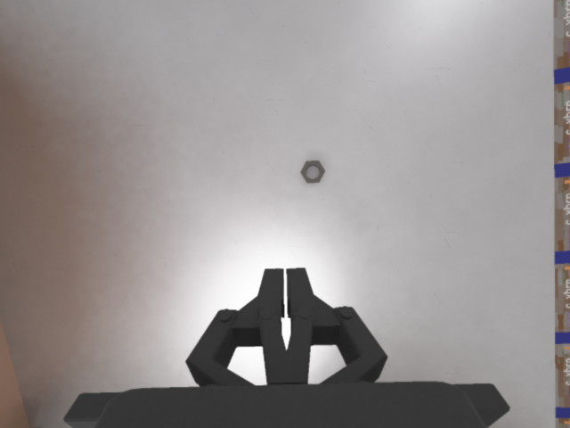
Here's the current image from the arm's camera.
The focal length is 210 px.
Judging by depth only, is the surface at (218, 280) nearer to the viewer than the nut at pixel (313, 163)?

No.

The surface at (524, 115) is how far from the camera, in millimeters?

Approximately 286 millimeters.

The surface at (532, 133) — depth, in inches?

Approximately 11.3 inches.

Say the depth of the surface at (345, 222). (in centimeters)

Approximately 33.1 centimeters.

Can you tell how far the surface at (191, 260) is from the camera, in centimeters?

Approximately 37.1 centimeters.

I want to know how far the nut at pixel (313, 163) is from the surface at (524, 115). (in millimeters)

Approximately 290 millimeters.

